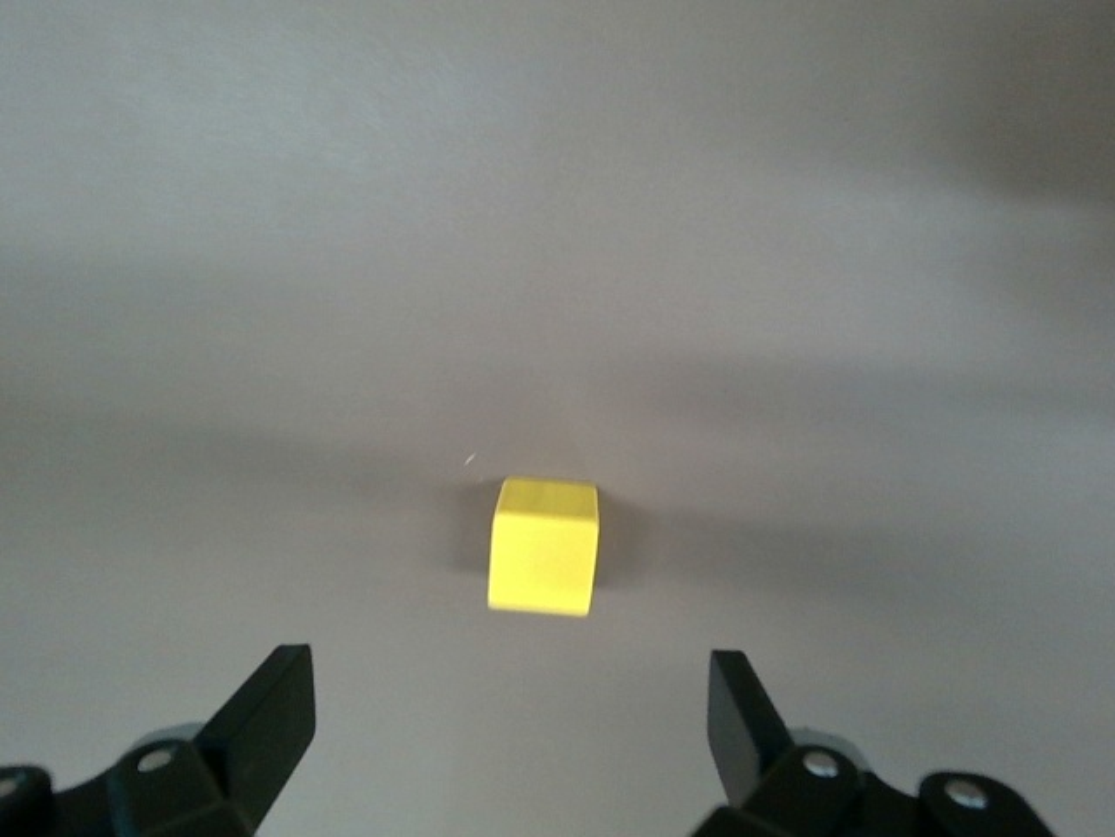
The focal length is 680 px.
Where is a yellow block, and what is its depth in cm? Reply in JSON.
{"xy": [547, 522], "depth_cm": 31.1}
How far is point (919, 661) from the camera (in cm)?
38.4
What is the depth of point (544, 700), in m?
0.398
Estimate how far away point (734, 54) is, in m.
0.300
